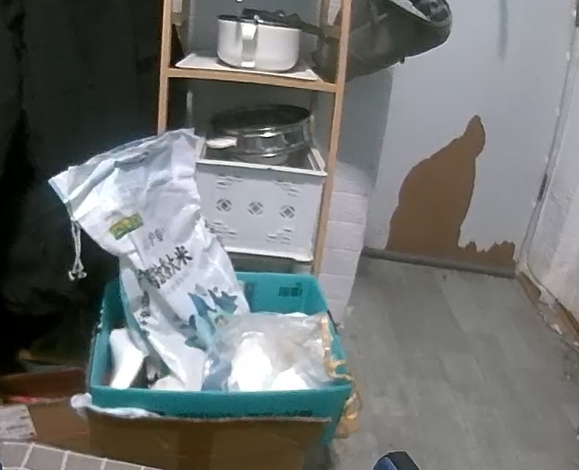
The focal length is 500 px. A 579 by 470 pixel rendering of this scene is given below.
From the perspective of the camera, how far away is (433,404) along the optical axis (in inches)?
45.32

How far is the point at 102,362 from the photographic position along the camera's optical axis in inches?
24.75

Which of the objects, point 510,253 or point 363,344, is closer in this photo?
point 363,344

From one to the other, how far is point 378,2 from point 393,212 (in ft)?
3.415

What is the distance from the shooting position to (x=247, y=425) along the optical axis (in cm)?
62.6

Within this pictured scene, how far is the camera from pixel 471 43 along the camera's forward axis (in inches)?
59.33

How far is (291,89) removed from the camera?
3.472 ft

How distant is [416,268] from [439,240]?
0.144m

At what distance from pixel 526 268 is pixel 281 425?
5.067 ft

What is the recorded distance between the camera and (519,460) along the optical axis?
101.3 centimetres

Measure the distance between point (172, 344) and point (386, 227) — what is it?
49.31 inches

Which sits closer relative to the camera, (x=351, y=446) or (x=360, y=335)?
(x=351, y=446)

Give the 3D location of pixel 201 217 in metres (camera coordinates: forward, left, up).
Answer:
(0.747, 0.133, 0.028)

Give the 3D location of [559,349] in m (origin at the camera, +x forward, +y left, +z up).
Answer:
(1.476, -0.928, -0.332)

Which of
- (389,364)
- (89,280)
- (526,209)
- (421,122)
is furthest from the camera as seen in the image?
(526,209)

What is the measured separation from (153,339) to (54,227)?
217 mm

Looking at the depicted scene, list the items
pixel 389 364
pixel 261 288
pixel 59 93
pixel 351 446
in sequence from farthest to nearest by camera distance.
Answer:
pixel 389 364 → pixel 351 446 → pixel 261 288 → pixel 59 93

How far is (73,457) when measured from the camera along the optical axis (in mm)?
424

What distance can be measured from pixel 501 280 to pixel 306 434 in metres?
1.445

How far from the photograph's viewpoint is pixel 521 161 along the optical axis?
5.557ft

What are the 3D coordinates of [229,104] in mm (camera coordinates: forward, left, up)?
(1059, 121, 287)

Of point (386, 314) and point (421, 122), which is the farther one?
point (421, 122)

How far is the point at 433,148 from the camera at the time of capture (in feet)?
5.458
